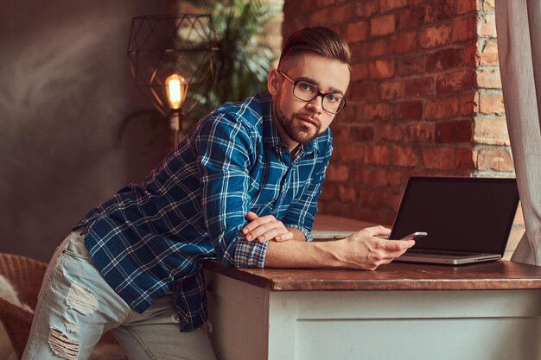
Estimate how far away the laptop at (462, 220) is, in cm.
244.7
